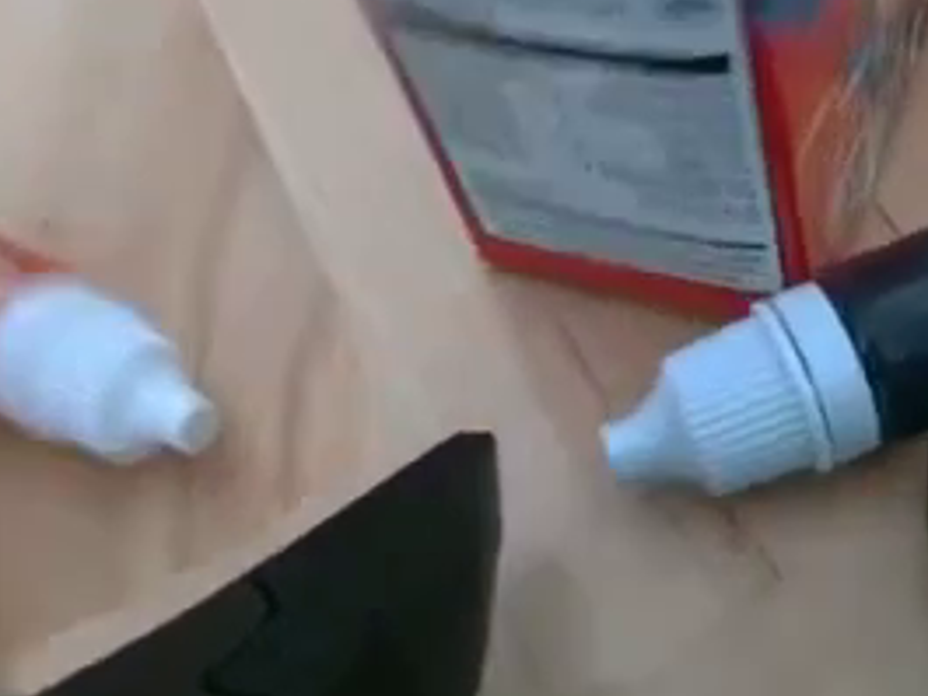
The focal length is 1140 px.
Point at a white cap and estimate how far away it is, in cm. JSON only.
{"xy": [754, 410], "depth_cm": 9.9}
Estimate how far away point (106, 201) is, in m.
0.139
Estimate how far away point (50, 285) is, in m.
0.118
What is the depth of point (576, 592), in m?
0.106
